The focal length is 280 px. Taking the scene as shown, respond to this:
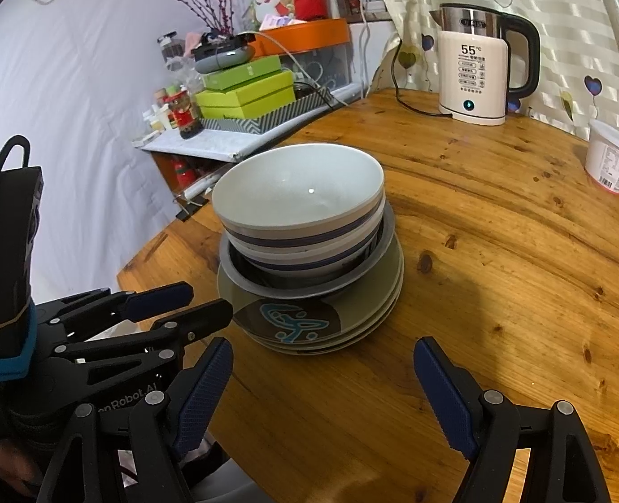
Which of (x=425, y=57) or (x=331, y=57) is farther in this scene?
(x=331, y=57)

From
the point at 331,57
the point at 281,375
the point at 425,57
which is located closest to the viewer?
the point at 281,375

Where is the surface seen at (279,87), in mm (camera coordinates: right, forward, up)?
(-71, 545, 372)

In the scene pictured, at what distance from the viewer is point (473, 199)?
27.0 cm

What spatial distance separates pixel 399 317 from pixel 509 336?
91mm

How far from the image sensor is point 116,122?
796mm

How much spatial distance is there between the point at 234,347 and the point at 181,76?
2.975 feet

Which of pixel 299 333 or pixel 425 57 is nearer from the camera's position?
pixel 299 333

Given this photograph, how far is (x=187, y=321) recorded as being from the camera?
0.14 meters

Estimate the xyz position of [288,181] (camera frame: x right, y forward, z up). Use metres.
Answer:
(-0.017, 0.208, 0.054)

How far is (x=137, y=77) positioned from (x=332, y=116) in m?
0.87

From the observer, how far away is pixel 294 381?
0.603 ft

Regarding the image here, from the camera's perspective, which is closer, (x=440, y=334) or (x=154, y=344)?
(x=154, y=344)

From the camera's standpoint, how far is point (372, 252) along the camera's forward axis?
6.68 inches

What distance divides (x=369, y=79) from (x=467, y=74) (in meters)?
0.41

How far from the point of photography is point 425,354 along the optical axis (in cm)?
9.5

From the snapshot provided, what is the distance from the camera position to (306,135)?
0.47 m

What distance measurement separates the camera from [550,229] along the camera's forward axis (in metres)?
0.22

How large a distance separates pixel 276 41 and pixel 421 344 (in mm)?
700

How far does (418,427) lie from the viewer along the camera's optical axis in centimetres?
14.0

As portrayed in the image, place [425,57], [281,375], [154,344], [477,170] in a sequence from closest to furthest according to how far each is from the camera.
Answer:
[154,344]
[281,375]
[477,170]
[425,57]

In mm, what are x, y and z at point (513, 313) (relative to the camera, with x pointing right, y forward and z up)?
(164, 173, -48)

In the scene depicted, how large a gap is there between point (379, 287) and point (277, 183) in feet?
0.35
